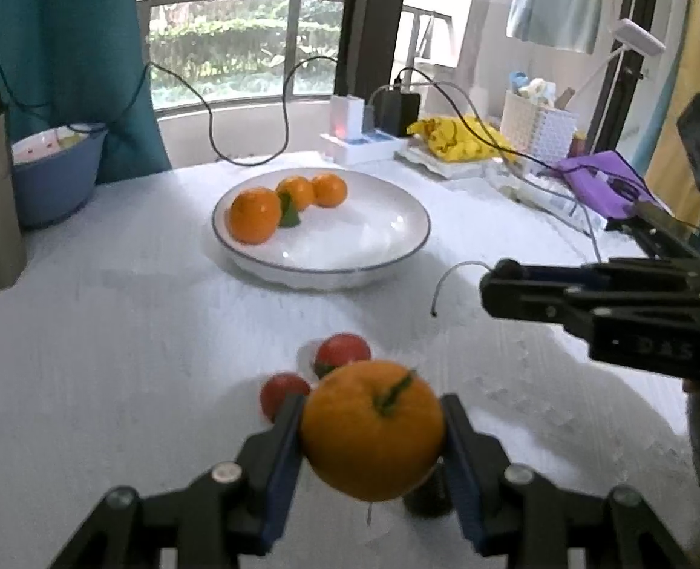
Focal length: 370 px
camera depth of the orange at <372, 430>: 87 mm
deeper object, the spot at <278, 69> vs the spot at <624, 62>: the spot at <278, 69>
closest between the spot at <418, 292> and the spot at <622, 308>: the spot at <622, 308>
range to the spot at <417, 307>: 258 mm
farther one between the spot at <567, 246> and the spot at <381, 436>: the spot at <567, 246>
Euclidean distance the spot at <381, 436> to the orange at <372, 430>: 3 mm
